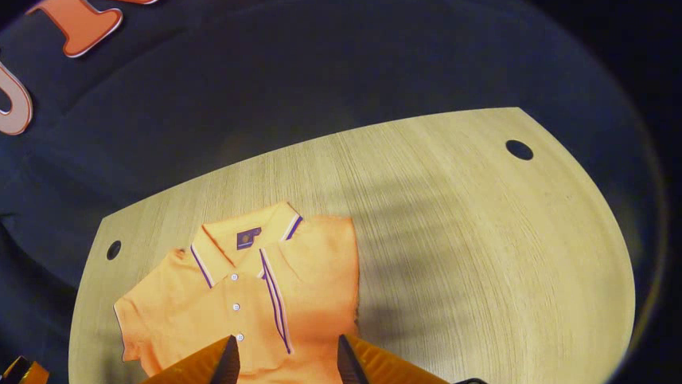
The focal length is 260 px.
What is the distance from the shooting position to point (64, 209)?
0.355 meters

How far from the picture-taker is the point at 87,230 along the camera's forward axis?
1.414 feet

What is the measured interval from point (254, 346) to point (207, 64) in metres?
0.419

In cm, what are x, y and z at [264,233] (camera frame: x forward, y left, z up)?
(33.1, 10.3, -6.2)

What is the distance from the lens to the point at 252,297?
0.268m

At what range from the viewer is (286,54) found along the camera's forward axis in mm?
305

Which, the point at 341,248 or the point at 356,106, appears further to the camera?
the point at 356,106

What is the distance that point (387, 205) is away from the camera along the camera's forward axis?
0.341m

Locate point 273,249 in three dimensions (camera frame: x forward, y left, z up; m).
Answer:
(0.307, 0.085, -0.082)

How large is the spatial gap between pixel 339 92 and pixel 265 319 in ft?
1.244

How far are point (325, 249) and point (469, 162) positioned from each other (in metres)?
0.269

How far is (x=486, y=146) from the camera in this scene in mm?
387

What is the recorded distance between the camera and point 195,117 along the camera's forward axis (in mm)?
354

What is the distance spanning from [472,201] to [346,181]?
18.7cm

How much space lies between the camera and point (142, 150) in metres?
0.370

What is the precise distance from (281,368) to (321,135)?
0.418 metres

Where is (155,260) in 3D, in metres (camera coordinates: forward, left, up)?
(0.338, 0.315, -0.125)

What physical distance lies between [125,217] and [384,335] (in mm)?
617

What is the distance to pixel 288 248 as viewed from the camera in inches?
11.99

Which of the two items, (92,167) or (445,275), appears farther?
(92,167)

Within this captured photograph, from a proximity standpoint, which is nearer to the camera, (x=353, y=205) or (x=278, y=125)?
(x=353, y=205)
